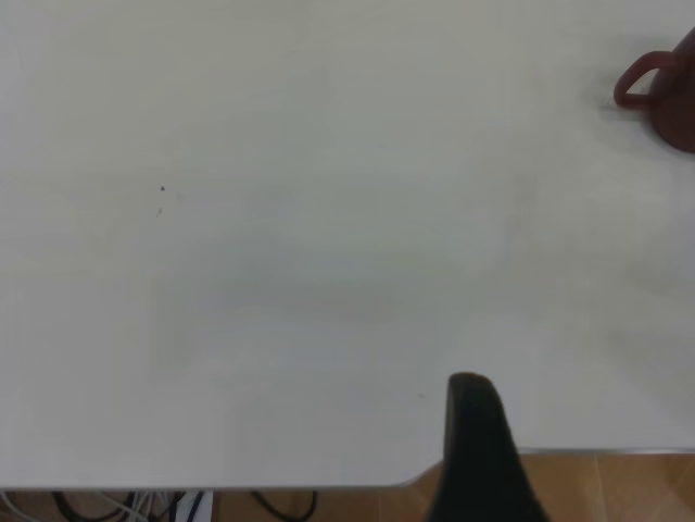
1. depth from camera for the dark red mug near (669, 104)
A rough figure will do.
546mm.
